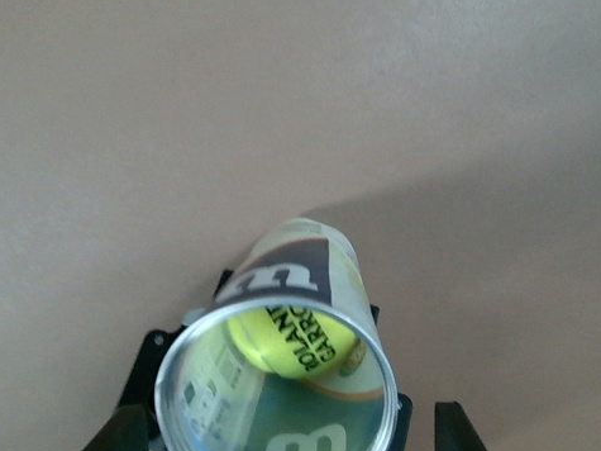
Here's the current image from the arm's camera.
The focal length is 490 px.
> is the camera less than 9 centimetres away from the ball located at column 292, row 341
Reply YES or NO.
NO
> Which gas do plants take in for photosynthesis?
Carbon dioxide
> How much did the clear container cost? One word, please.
Unknown
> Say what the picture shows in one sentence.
A yellow-green tennis ball with black lettering sits inside a clear, metal-rimmed can held by a black gripper, in front of a plain beige surface.
> Given 8 centimetres, is the can located at column 277, row 435 nearer the camera than that? Reply YES or NO.
NO
> Distance of the point at column 235, row 308 relative to the ball located at column 292, row 341?
about 5.4 centimetres
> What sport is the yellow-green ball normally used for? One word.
Tennis
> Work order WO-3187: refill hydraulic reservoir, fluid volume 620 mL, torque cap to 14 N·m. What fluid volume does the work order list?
620 mL
